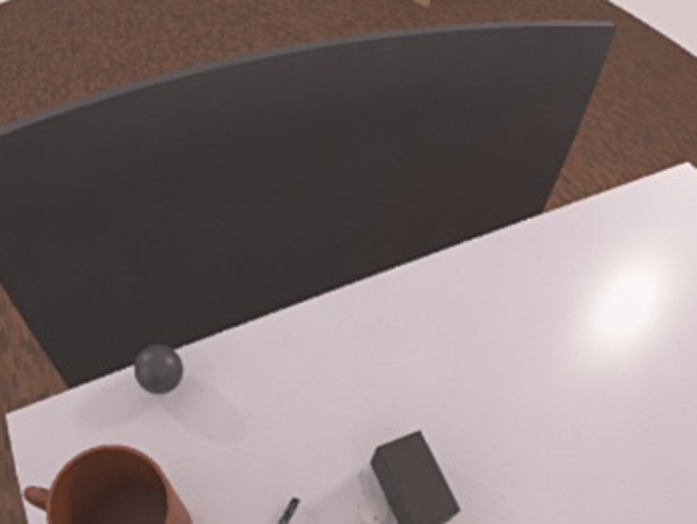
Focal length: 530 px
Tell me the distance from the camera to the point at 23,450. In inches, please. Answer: approximately 14.7 inches
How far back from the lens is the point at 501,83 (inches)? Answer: approximately 32.3 inches
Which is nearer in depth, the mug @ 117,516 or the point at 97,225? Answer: the mug @ 117,516
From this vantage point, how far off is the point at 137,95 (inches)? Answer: approximately 20.7 inches
